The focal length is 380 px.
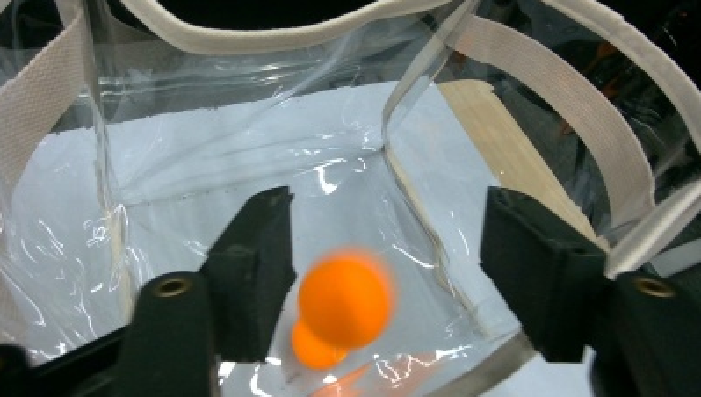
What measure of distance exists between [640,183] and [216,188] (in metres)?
0.29

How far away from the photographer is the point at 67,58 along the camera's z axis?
0.15m

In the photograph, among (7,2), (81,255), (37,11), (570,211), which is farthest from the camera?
(570,211)

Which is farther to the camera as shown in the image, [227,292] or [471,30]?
[471,30]

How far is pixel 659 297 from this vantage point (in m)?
0.06

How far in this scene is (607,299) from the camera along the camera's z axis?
2.64 inches

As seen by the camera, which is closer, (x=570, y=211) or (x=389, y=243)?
(x=389, y=243)

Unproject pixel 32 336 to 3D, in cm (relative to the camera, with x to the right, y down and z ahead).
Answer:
(-20.3, 8.8, 24.6)

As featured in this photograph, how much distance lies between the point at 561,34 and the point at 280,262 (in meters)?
0.21

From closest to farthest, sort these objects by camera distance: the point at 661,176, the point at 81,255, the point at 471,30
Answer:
the point at 661,176
the point at 471,30
the point at 81,255

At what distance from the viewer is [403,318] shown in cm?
29.9

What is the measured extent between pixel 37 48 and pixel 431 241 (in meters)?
0.29

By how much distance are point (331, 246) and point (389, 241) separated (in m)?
0.05

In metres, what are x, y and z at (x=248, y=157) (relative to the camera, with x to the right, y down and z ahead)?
(-0.091, -0.037, 0.342)

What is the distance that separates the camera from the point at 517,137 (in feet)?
1.42

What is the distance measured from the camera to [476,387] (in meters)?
0.07

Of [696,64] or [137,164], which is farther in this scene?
[696,64]

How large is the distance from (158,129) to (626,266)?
351 mm

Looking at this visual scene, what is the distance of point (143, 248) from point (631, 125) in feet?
1.09

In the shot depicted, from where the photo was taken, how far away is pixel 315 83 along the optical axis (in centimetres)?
40.2

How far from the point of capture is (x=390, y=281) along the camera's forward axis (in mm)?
313

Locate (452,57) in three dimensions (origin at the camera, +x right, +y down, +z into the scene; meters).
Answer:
(0.070, -0.097, 0.259)

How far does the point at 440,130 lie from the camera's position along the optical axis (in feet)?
1.34
